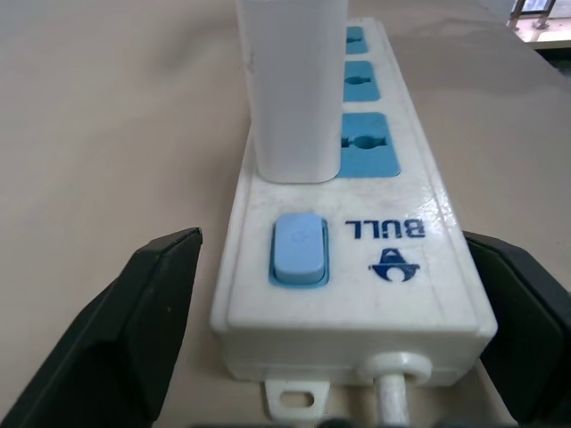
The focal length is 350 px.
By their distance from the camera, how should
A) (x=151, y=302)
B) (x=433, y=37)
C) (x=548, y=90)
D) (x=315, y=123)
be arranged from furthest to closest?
(x=433, y=37)
(x=548, y=90)
(x=315, y=123)
(x=151, y=302)

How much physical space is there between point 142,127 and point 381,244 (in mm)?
152

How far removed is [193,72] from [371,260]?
19.8 centimetres

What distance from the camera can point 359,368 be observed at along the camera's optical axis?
0.081 metres

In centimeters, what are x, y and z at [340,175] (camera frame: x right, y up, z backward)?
(1.6, 1.2, -10.1)

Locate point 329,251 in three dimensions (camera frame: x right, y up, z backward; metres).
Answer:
(0.010, -0.008, -0.083)

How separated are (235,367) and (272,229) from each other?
0.036 meters

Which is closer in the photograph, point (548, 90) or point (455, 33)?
point (548, 90)

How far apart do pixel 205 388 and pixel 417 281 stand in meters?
0.062

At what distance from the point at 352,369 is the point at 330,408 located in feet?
0.053

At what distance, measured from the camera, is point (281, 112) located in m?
0.087

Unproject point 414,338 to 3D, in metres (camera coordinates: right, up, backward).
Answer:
(0.026, -0.025, -0.072)

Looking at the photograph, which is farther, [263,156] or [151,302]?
[263,156]

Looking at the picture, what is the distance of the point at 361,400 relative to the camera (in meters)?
0.092

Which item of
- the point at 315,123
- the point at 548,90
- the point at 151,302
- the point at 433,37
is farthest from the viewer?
the point at 433,37

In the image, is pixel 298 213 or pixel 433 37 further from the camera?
pixel 433 37

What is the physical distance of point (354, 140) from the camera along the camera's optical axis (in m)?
0.113

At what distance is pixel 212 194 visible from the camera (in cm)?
14.9

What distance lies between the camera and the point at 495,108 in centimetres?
19.3

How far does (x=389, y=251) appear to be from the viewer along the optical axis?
0.082 meters

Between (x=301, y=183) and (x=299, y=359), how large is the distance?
0.152 ft

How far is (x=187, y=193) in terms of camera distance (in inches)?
5.92

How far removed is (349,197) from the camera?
9.5cm
